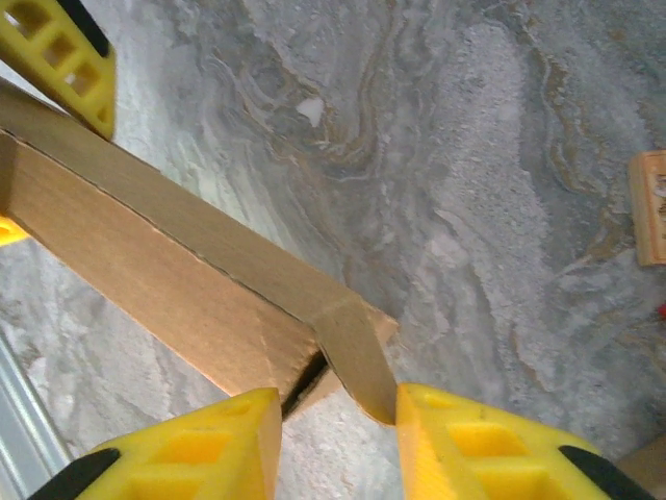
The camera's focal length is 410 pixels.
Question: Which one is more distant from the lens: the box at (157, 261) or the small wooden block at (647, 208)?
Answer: The small wooden block is the more distant one.

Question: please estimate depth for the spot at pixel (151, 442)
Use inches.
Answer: Roughly 3 inches.

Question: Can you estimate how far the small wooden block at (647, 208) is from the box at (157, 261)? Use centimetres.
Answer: Roughly 23 centimetres in a straight line.

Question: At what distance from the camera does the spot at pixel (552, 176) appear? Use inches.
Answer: That's 9 inches.

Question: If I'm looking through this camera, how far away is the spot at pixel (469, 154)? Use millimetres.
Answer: Approximately 250 millimetres.

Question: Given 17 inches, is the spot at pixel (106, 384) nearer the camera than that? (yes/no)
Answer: yes

